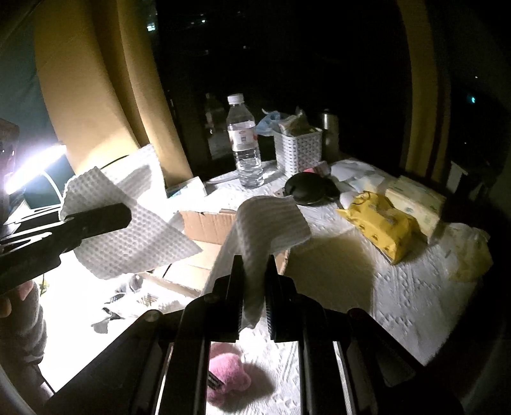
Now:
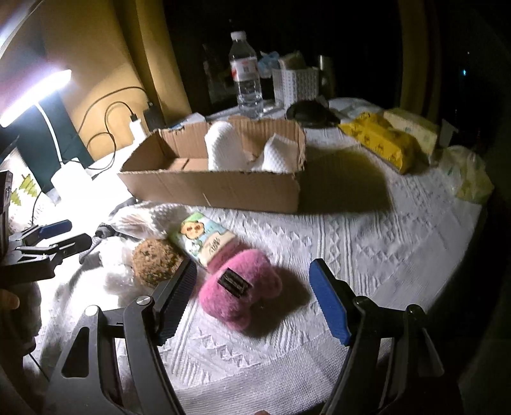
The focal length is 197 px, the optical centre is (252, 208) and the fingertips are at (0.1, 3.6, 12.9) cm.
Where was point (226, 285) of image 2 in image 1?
[206, 380]
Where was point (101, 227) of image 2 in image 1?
[106, 306]
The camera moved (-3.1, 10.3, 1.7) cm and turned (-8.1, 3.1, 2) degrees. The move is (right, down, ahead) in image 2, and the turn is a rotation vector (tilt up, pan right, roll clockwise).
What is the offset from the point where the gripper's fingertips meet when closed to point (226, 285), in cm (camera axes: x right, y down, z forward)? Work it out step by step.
Match in image 1: (206, 380)
Lens distortion: too large to triangulate
Depth by eye ≈ 15.1 cm
Right of the camera ≈ -2.1 cm
Down from the camera ≈ 6.2 cm
Offset = (right, down, depth) - fingertips = (-2.1, 6.2, 15.1) - (0.1, 3.6, 12.9) = (-2.2, 2.6, 2.2) cm
Between the fingers? no
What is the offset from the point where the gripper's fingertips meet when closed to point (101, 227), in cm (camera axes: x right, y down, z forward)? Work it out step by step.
Match in image 1: (106, 306)
Lens distortion: too large to triangulate
Depth by eye ≈ 21.1 cm
Right of the camera ≈ -20.9 cm
Down from the camera ≈ 2.6 cm
Offset = (right, down, depth) - fingertips = (-20.9, 2.6, 21.1) - (0.1, 3.6, 12.9) = (-21.0, -1.0, 8.2) cm
Between the fingers? no
